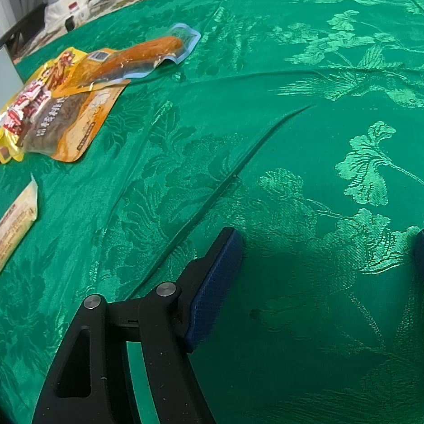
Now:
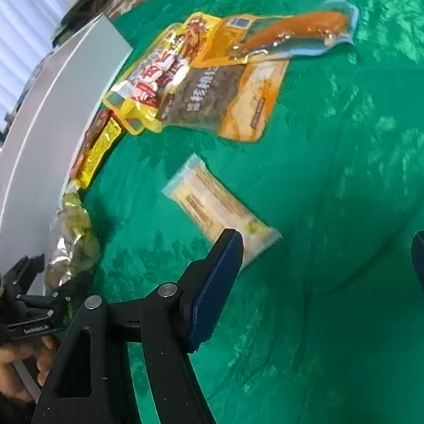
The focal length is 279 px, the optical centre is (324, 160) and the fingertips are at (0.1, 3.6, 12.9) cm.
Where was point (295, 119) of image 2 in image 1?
[111, 138]
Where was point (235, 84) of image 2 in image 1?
[77, 111]
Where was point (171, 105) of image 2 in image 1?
[28, 132]
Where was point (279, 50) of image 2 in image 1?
[117, 76]
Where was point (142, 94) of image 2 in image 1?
[10, 122]
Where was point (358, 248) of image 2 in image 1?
[136, 263]
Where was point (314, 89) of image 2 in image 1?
[135, 109]
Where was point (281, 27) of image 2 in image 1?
[123, 55]
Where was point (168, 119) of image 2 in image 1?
[24, 146]
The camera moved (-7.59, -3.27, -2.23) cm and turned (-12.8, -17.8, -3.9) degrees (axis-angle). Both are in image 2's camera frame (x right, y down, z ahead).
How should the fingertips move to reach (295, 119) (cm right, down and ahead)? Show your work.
Match in image 1: (111, 138)
Lens distortion: too large to triangulate
Depth: about 21.3 cm
Right of the camera = (x - centre x) * depth / focal length = (295 - 324) * 21.3 / 279 = -2.2 cm
Down from the camera = (y - centre y) * depth / focal length = (119 - 160) * 21.3 / 279 = -3.1 cm
Offset = (right, down, depth) - fingertips = (-2.2, -3.1, 21.3) - (0.1, 3.6, 12.9) = (-2.3, -6.7, 8.4) cm
Between the fingers? no
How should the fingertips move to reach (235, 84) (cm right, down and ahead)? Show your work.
Match in image 1: (77, 111)
Lens distortion: too large to triangulate
Depth: about 24.0 cm
Right of the camera: about -8.2 cm
Down from the camera: about -7.0 cm
Offset = (right, down, depth) - fingertips = (-8.2, -7.0, 24.0) - (0.1, 3.6, 12.9) = (-8.3, -10.6, 11.1) cm
Between the fingers? no
